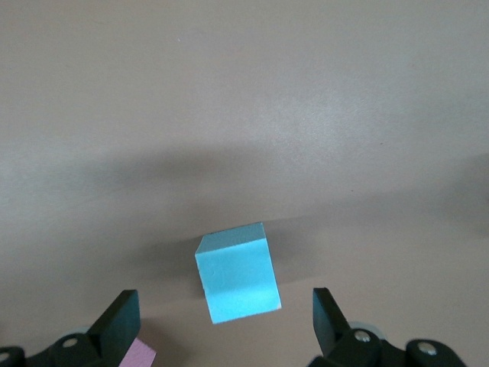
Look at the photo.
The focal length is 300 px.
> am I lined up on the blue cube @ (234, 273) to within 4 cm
yep
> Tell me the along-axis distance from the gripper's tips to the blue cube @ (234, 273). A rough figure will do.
0.07 m
